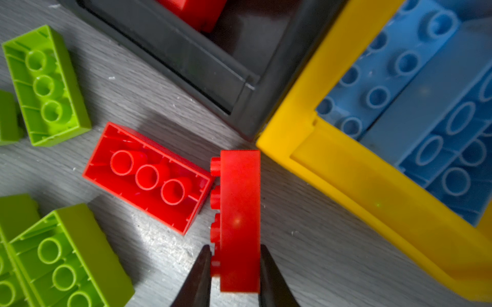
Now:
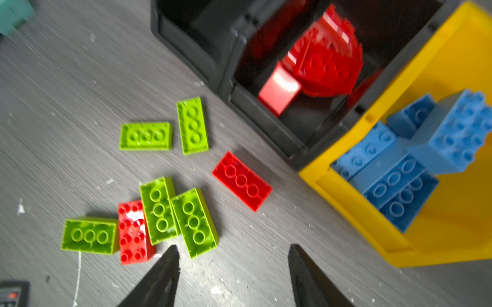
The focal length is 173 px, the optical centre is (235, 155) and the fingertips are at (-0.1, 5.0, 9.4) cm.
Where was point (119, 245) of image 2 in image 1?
out of view
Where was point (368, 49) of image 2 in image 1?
out of view
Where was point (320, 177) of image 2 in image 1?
[301, 141]
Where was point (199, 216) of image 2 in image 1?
[74, 263]
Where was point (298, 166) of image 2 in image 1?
[251, 127]
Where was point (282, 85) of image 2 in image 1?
out of view
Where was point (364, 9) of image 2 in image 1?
out of view
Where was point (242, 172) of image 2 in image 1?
[147, 159]
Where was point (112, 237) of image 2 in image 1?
out of view
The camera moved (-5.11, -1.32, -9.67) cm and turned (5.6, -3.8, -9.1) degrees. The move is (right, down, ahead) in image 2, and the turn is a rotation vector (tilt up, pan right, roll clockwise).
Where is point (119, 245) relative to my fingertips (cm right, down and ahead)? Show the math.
In image 1: out of view, so can't triangulate
Depth ≈ 20.3 cm
Right of the camera ≈ -13.7 cm
Down from the camera ≈ 10.0 cm
From the fingertips = (right, down, depth) − fingertips = (-13.7, 10.0, 20.3) − (-0.1, 5.0, 9.4) = (-13.6, 5.0, 10.9) cm
Would the fingertips close on that exact spot? no
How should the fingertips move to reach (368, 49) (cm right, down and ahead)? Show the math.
In image 1: out of view, so can't triangulate
Depth ≈ 20.9 cm
Right of the camera ≈ 16.2 cm
Down from the camera ≈ -12.1 cm
From the fingertips = (right, down, depth) − fingertips = (16.2, -12.1, 20.9) − (-0.1, 5.0, 9.4) = (16.3, -17.1, 11.5) cm
Would the fingertips close on that exact spot? no
